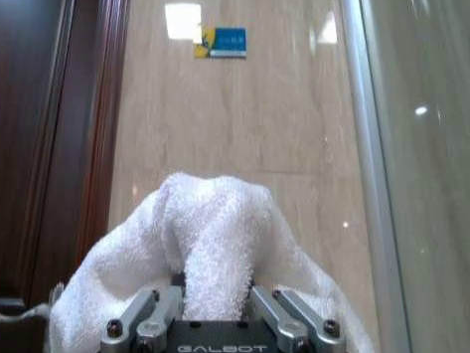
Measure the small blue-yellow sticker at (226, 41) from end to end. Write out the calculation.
Actual size: about 9.9 cm
Edge pixels: (202, 41), (245, 41)
Apparent size = 245 - 202 = 43 px
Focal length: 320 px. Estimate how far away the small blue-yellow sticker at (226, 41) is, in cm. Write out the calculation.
Distance from the camera = focal length * actual size / apparent size = 320 * 9.9 / 43 = 73.7 cm
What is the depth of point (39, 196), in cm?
74.6
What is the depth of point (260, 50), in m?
0.72
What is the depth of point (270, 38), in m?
0.73
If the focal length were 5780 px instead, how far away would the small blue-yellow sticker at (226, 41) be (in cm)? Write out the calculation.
Distance from the camera = focal length * actual size / apparent size = 5780 * 9.9 / 43 = 1330.7 cm
